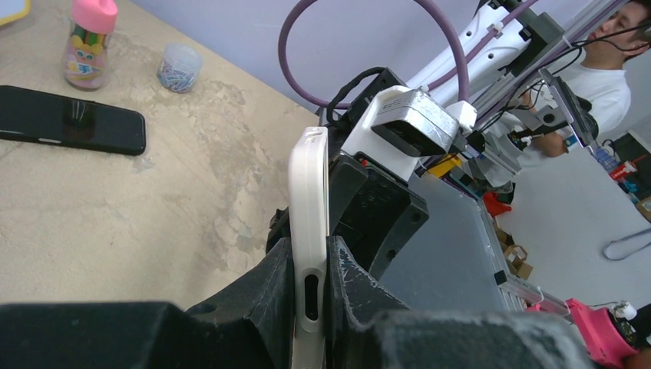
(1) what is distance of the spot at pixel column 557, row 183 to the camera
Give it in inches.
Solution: 104.8 in
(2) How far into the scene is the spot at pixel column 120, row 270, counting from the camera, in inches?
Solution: 13.4 in
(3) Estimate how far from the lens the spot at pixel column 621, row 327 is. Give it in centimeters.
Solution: 74.4 cm
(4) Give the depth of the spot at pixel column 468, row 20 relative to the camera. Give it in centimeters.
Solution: 63.9 cm
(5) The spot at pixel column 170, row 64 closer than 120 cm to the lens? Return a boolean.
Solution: true
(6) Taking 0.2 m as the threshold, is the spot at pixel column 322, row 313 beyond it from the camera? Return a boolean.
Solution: false
